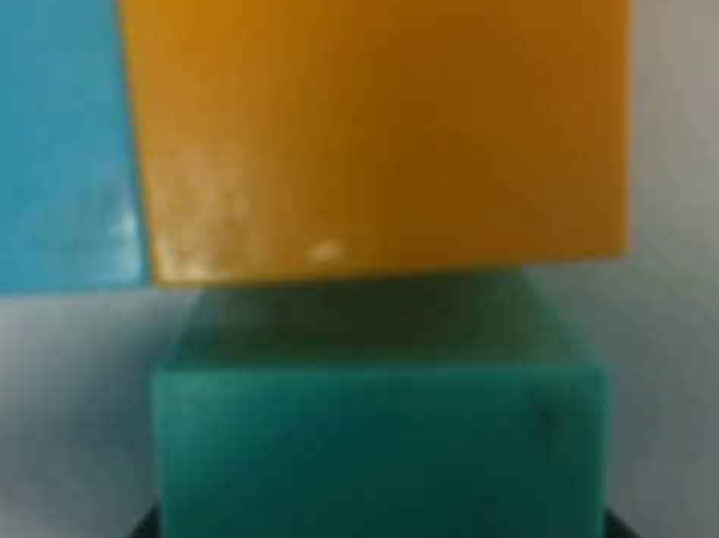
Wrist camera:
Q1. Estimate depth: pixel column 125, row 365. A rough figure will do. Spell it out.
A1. Twelve centimetres

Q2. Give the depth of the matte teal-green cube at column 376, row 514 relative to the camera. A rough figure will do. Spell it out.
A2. Nine centimetres

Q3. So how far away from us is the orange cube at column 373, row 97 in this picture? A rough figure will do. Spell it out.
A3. Eight centimetres

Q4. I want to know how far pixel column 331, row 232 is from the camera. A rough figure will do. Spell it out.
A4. Eight centimetres

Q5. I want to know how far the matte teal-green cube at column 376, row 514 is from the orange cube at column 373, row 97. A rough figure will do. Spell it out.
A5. Four centimetres

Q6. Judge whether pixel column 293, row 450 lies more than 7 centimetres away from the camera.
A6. Yes

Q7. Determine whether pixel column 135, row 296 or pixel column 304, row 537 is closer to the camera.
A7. Pixel column 304, row 537

